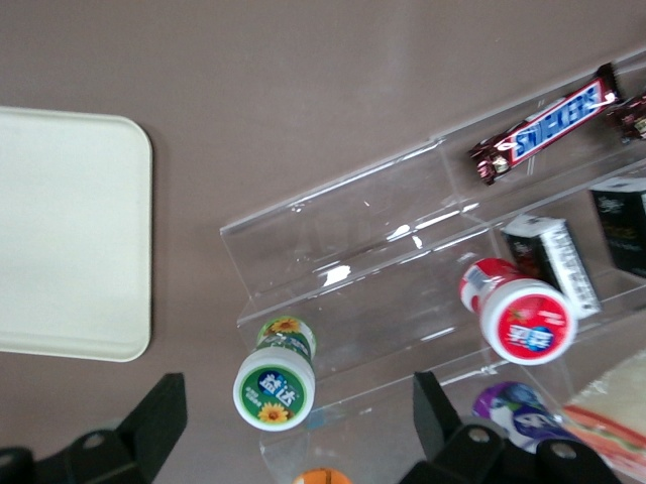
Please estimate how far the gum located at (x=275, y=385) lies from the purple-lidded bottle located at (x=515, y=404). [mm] roughly 157mm
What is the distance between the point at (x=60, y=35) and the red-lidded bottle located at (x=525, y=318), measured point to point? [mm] roughly 488mm
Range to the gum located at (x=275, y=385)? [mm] roughly 259mm
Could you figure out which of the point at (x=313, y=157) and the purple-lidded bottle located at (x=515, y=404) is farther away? the point at (x=313, y=157)
